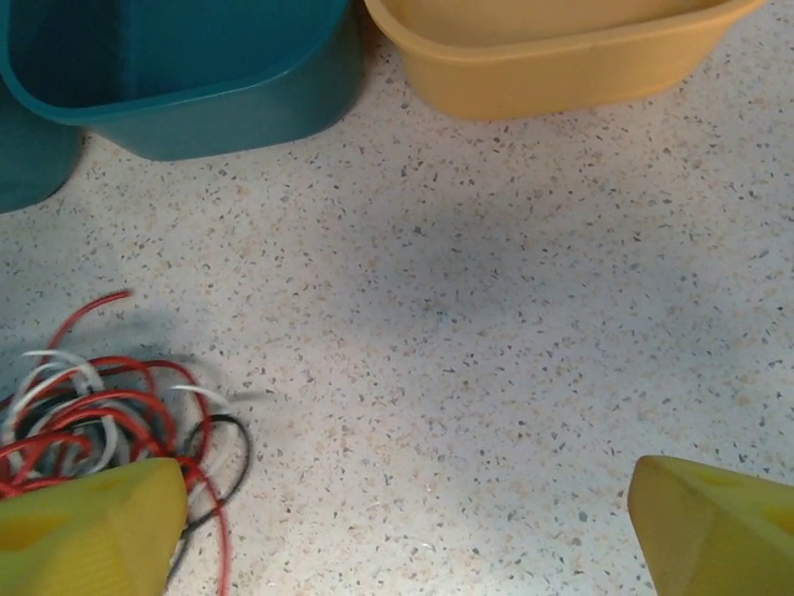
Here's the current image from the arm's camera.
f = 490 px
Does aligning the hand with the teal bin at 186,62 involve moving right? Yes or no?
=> no
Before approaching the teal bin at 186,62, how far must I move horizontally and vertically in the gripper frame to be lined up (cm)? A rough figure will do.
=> 12 centimeters to the left; 7 centimeters up
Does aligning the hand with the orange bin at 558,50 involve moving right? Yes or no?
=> yes
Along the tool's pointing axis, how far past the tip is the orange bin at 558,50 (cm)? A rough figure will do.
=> approx. 12 centimeters
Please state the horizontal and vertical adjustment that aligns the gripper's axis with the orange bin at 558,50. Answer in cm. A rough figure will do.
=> 5 centimeters to the right; 8 centimeters up
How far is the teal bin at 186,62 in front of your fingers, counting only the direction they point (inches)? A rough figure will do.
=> approx. 9 inches
